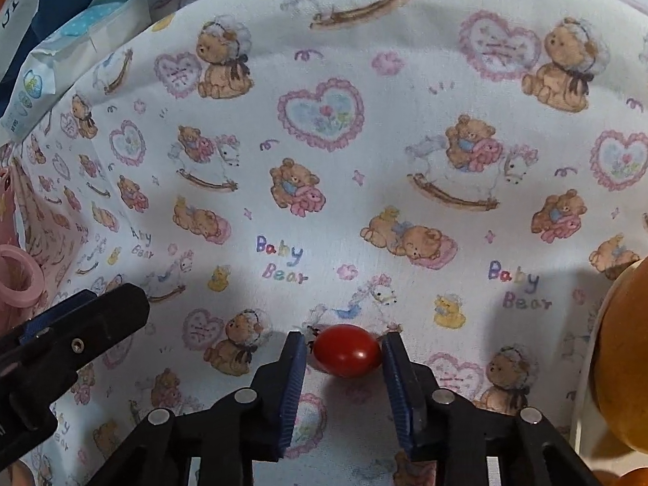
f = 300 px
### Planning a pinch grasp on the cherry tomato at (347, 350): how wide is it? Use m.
0.024 meters

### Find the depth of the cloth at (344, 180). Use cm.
13.1 centimeters

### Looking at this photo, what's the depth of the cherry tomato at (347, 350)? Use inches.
4.4 inches

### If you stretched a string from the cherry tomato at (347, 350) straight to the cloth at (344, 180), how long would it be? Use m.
0.074 meters

